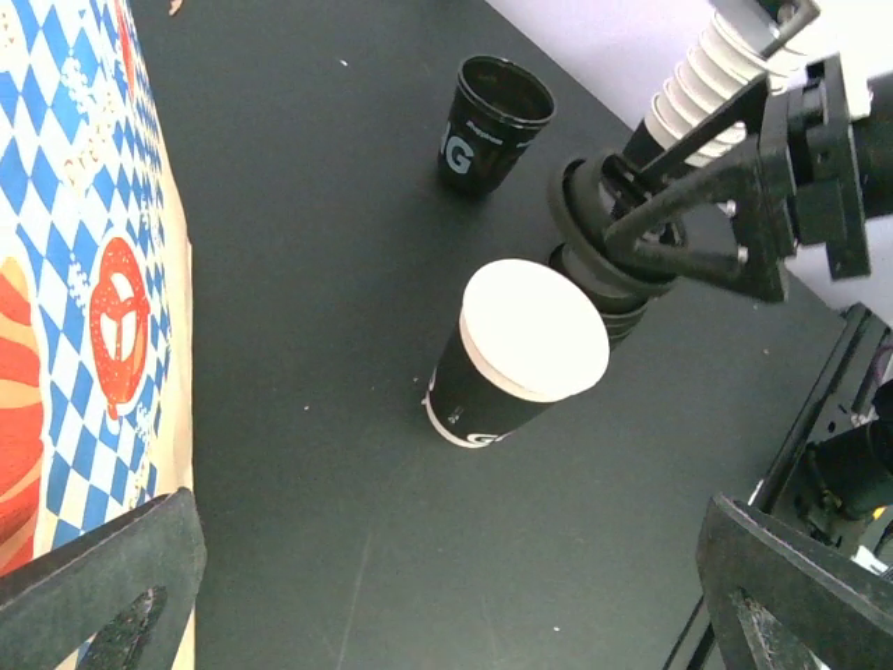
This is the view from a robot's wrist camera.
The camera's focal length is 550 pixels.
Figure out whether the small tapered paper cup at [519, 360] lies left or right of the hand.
right
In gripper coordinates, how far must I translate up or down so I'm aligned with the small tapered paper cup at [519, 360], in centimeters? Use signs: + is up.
-6.1
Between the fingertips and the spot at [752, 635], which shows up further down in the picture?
the spot at [752, 635]
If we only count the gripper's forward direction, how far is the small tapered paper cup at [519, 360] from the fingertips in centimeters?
17.8
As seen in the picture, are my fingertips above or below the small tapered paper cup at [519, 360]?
below
